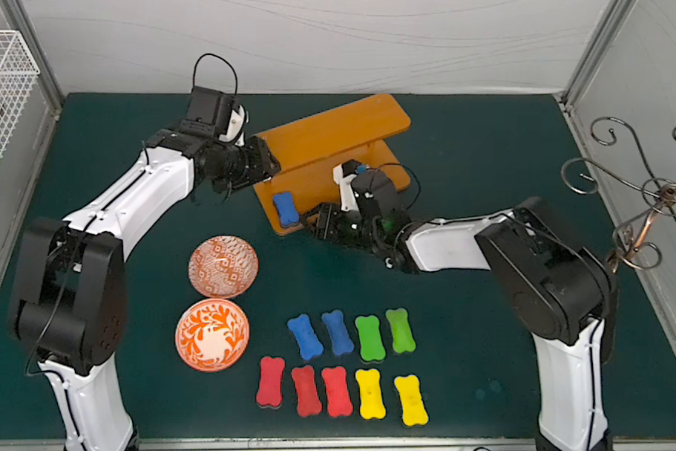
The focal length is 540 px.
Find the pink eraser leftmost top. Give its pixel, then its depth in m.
(270, 392), 0.822 m
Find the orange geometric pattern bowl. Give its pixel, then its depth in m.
(221, 266), 0.959 m
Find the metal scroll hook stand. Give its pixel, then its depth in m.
(582, 175), 0.690 m
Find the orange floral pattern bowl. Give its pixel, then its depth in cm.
(212, 335), 88.0 cm
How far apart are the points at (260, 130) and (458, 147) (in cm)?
45.2
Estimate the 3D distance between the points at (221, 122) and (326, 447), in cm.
51.0
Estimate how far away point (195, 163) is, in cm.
67.5
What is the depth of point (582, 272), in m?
0.56
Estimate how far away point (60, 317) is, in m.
0.50
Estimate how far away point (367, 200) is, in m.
0.82
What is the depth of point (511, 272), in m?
0.56
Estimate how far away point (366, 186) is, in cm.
81.6
